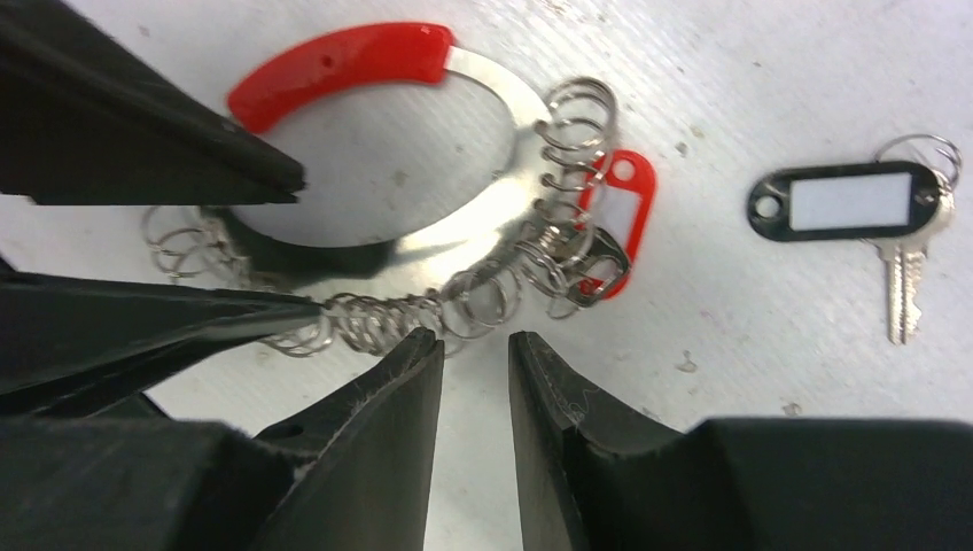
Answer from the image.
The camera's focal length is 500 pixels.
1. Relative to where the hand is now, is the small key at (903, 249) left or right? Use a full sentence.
To bring the tool in line with the small key at (903, 249), nudge it right.
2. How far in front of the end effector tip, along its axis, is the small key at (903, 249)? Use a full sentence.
The fingertips would come level with the small key at (903, 249) after a forward move of 17 mm.
